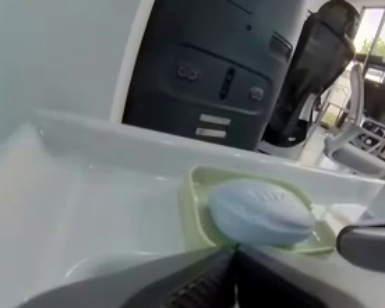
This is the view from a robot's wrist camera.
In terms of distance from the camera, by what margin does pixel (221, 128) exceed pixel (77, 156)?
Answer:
about 43.4 centimeters
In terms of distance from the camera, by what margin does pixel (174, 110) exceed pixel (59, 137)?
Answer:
about 35.5 centimeters
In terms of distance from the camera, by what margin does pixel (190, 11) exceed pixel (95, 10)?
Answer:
about 26.1 centimeters
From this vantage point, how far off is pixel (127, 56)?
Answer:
about 19.0 centimeters
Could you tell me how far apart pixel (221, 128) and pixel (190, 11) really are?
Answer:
about 31.1 centimeters
